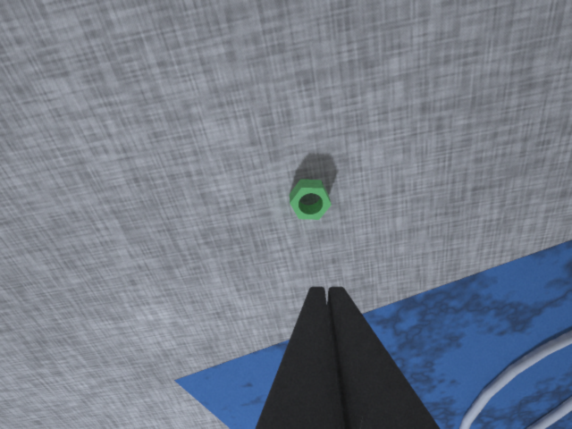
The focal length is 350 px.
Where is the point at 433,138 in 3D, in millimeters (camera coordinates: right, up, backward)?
(63, 32, -147)

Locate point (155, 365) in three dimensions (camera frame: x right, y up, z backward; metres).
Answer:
(-0.084, -0.098, -0.223)

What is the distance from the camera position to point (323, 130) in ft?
0.47

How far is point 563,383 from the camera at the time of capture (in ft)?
0.80

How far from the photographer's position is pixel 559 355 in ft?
0.74

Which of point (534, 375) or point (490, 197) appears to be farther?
point (534, 375)

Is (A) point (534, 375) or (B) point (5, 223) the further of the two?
(A) point (534, 375)

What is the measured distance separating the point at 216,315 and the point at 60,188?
4.05 inches

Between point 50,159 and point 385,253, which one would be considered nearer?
point 50,159

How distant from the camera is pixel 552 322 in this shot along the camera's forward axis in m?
0.21

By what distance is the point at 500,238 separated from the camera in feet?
0.58

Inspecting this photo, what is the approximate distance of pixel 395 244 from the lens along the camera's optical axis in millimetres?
176

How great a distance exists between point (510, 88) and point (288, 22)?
0.09 m

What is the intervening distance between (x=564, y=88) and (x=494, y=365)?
0.18 m

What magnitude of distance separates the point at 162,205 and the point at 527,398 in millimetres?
287

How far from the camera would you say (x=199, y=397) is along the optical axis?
9.53 inches

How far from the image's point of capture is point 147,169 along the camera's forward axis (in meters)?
0.15
